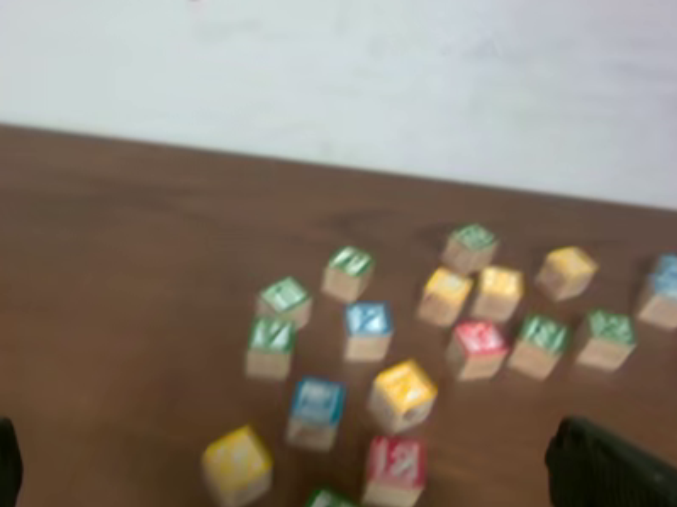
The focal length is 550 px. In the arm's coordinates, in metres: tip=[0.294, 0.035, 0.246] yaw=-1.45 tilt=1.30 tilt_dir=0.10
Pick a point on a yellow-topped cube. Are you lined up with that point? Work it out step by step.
Yellow-topped cube: pixel (234, 456)
Where the gripper would land if lowered vertically: below the picture
Gap right in the picture ~ -0.011 m
Gap up in the picture ~ 0.114 m
Picture right, in the arm's axes = (cos(yaw), sin(yaw)) = (cos(-1.45), sin(-1.45)) = (0.121, -0.993)
Picture up, in the arm's axes = (-sin(yaw), cos(yaw)) = (0.993, 0.121)
Move = gap right * picture right + gap up * picture up = -0.011 * (0.121, -0.993) + 0.114 * (0.993, 0.121) = (0.112, 0.025) m
Goal = tip + move = (0.294, 0.035) + (0.112, 0.025) = (0.406, 0.060) m
Distance to move = sqrt(0.112**2 + 0.025**2) = 0.115 m
Lined up (within 0.02 m)? 0.115 >= 0.02, so no
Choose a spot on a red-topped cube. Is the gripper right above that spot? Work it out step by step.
Red-topped cube: pixel (397, 455)
Where the gripper would land if lowered vertically: below the picture
Gap right in the picture ~ 0.086 m
Gap up in the picture ~ 0.118 m
Picture right, in the arm's axes = (cos(yaw), sin(yaw)) = (cos(-1.45), sin(-1.45)) = (0.121, -0.993)
Picture up, in the arm's axes = (-sin(yaw), cos(yaw)) = (0.993, 0.121)
Move = gap right * picture right + gap up * picture up = 0.086 * (0.121, -0.993) + 0.118 * (0.993, 0.121) = (0.128, -0.071) m
Goal = tip + move = (0.294, 0.035) + (0.128, -0.071) = (0.422, -0.036) m
Distance to move = sqrt(0.128**2 + (-0.071)**2) = 0.146 m
Lined up (within 0.02 m)? 0.146 >= 0.02, so no
